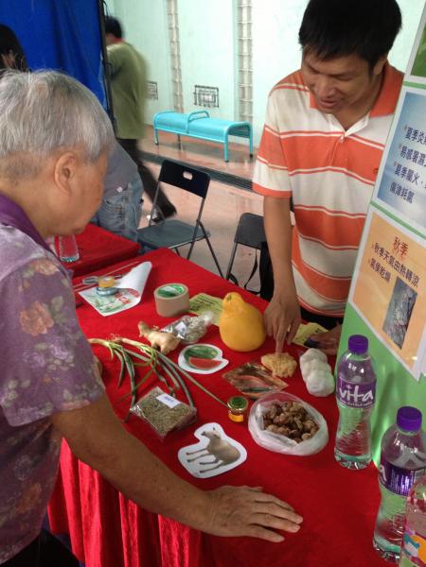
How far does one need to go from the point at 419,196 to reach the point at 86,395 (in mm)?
633

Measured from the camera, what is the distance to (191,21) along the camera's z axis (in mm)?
7645

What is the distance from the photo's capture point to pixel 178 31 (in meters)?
8.02

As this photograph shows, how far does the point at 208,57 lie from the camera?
7621 millimetres

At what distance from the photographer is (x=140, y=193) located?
2980mm

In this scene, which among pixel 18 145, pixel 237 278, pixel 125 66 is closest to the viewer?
pixel 18 145

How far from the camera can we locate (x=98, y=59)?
4.13 m

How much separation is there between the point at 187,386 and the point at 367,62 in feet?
3.01

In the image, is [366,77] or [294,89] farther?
[294,89]

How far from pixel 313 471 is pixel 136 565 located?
524 millimetres

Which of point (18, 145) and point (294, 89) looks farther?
point (294, 89)

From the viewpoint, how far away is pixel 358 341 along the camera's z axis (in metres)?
0.89

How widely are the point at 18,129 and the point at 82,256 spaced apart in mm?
1342

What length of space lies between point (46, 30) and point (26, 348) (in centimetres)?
396

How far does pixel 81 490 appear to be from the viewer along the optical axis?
1.27 m

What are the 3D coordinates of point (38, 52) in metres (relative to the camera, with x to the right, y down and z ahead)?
(-1.42, -1.88, 3.95)

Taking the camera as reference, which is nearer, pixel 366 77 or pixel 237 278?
pixel 366 77

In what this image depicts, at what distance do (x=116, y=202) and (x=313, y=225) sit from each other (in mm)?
1515

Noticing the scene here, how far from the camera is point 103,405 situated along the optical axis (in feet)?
2.63

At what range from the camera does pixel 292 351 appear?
139cm

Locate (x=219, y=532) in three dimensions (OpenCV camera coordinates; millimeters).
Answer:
(11, 453, 882)

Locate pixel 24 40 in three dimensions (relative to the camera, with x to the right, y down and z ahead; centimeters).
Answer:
(-149, -192, 383)

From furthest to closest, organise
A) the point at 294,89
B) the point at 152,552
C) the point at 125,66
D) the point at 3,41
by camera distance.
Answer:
1. the point at 125,66
2. the point at 3,41
3. the point at 294,89
4. the point at 152,552
